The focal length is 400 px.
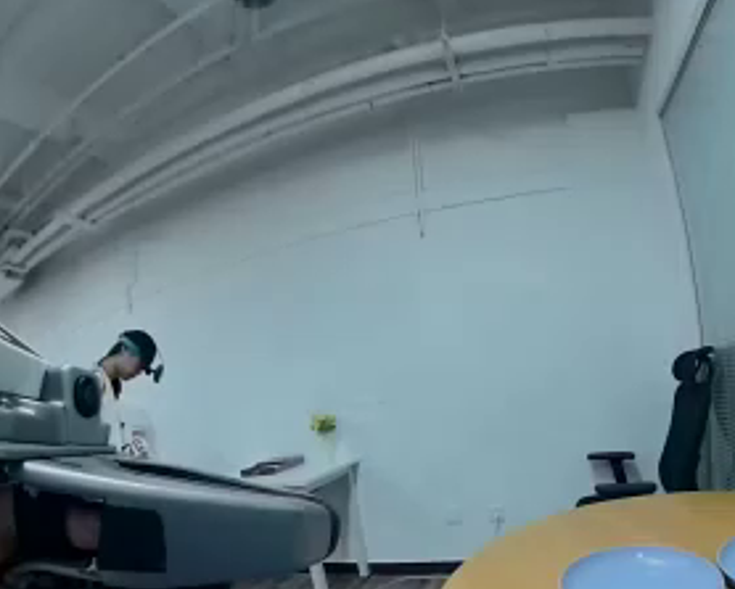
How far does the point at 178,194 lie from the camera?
3.394 metres

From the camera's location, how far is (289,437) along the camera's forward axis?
2.518 meters

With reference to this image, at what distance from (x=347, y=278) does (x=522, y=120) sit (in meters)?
1.466

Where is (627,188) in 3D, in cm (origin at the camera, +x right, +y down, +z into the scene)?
(143.6, -69.3, 205.5)

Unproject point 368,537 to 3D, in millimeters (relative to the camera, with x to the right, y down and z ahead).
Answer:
(-49, 1464, 2175)

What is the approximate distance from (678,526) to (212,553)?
942 mm

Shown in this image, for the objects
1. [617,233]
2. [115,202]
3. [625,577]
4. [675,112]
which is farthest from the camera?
[115,202]

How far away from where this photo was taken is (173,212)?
3.375 m

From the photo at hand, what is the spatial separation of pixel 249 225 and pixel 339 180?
0.724 meters

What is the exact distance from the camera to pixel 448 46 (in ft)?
6.631

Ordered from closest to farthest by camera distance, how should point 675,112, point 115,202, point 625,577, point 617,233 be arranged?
point 625,577
point 675,112
point 617,233
point 115,202

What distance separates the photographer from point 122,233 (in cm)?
361.3

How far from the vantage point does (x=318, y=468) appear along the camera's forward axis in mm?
2153

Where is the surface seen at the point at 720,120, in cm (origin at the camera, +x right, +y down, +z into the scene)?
(128.5, -79.0, 121.0)

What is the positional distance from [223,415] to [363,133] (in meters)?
2.141

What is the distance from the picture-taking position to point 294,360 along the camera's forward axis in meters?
2.619

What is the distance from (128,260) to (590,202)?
141.27 inches

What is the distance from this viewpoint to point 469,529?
196.1cm

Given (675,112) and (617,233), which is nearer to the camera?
(675,112)

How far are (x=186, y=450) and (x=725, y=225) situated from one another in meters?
3.525

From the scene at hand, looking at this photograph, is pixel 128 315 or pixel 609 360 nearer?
pixel 609 360

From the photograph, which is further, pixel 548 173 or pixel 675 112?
pixel 548 173

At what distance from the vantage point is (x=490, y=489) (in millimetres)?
1968
